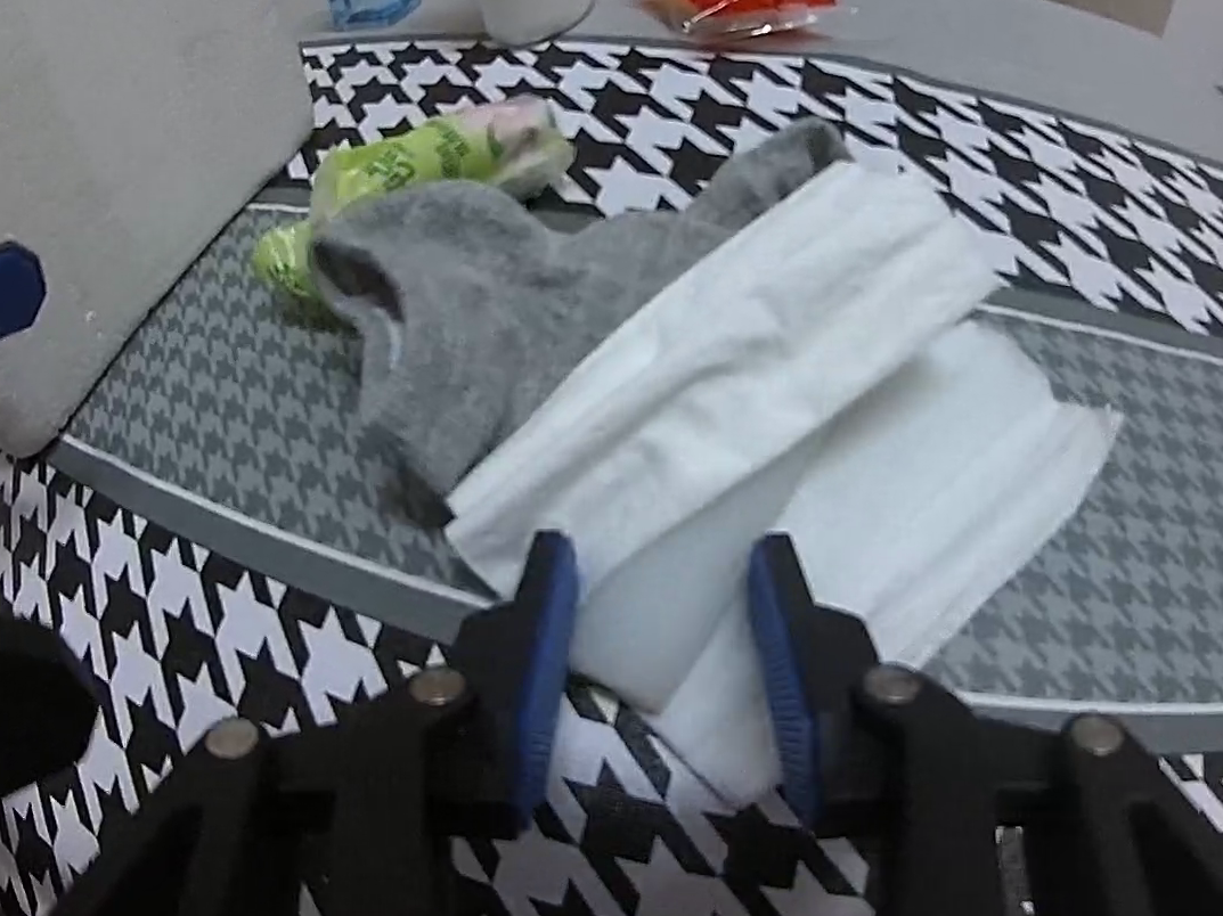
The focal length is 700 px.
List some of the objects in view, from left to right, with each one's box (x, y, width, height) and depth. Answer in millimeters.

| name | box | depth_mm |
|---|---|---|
| green plastic packet | [252, 97, 321, 206] | 182 |
| gray cloth | [312, 121, 536, 376] | 133 |
| white tissue | [448, 164, 549, 546] | 123 |
| white tissue | [652, 324, 467, 480] | 127 |

